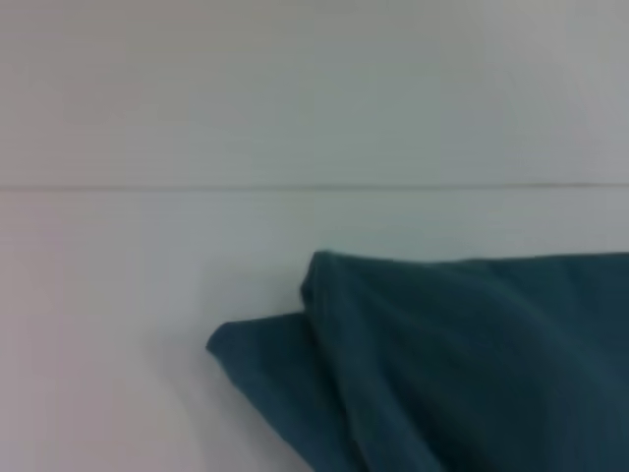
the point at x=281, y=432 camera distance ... 22.0 cm
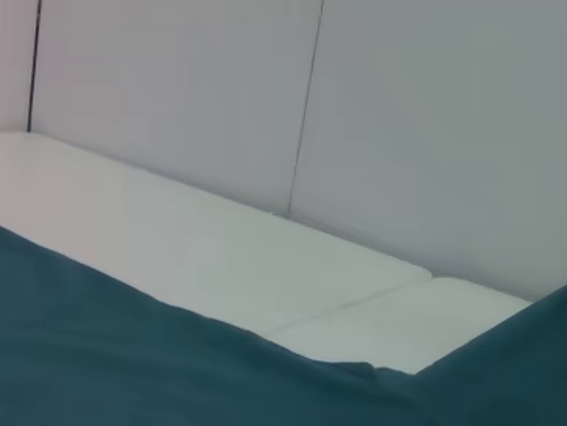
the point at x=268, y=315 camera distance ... 72.5 cm
